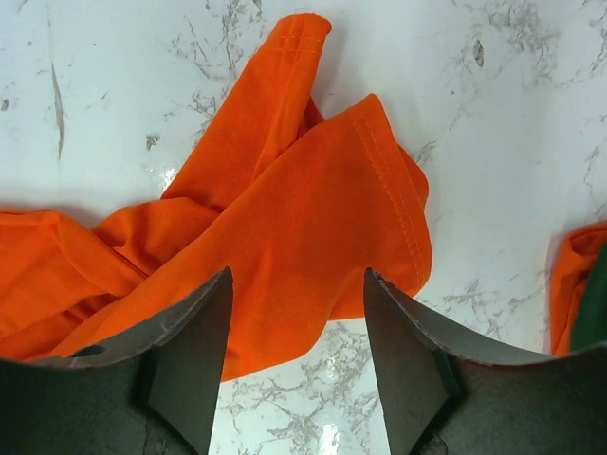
Question: is the surface at (47, 138) nearer to camera compared to the surface at (165, 299)
Answer: Nope.

Question: Please report the distance between the lens and the surface at (269, 118). (Unit: cm) Tell me briefly.
Answer: 19.8 cm, roughly.

Question: What's the distance to the surface at (206, 270) from the camera position? (Unit: cm) Tell me briefly.
Answer: About 18.2 cm.

Question: What's the range from the camera to the surface at (591, 32)? (Unit: cm) Tell me briefly.
Answer: It's about 20.4 cm away.

Question: Along the viewing direction, how far away is the surface at (291, 107)? (Unit: cm) Tell me briefly.
Answer: Close to 18.6 cm.

